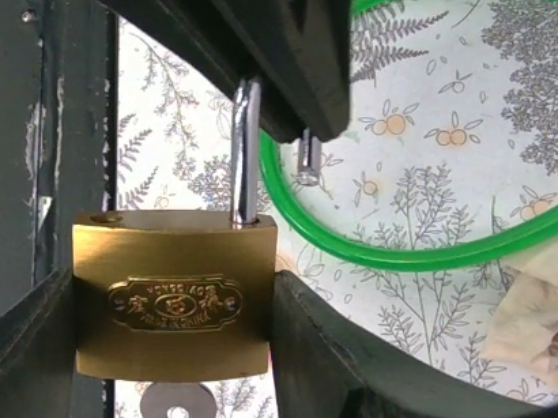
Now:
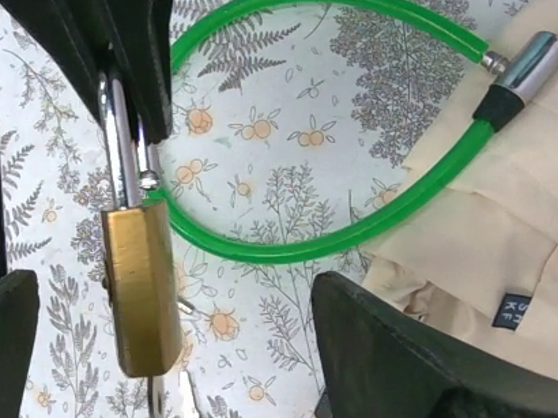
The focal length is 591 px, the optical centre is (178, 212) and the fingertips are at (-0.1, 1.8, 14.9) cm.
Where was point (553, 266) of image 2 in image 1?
out of view
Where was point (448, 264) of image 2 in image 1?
out of view
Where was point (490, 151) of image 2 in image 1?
out of view
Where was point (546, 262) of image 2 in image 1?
out of view
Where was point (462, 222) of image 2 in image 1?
out of view
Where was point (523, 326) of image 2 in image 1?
out of view
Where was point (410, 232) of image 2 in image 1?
out of view
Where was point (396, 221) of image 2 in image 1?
[549, 235]
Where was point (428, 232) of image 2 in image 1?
out of view
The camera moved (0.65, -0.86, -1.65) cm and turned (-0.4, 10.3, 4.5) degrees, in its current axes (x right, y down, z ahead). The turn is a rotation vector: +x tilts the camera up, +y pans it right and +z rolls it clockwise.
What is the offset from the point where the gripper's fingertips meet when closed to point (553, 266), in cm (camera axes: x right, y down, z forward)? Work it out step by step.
Match in image 1: out of view, so can't triangulate
Estimated depth ≈ 30.8 cm
Right of the camera ≈ 19.8 cm
Down from the camera ≈ 2.8 cm
From the fingertips = (right, down, depth) - fingertips = (19.8, 2.8, 30.8) - (-0.1, 1.8, 14.9) = (19.9, 1.0, 15.9) cm
If I closed now, would that point be between the fingertips? no
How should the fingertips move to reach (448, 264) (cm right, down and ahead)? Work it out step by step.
Match in image 1: out of view, so can't triangulate
Estimated depth ≈ 31.9 cm
Right of the camera ≈ 14.7 cm
Down from the camera ≈ 2.9 cm
From the fingertips = (right, down, depth) - fingertips = (14.7, 2.9, 31.9) - (-0.1, 1.8, 14.9) = (14.8, 1.1, 17.0) cm
If I closed now, would that point be between the fingertips? no
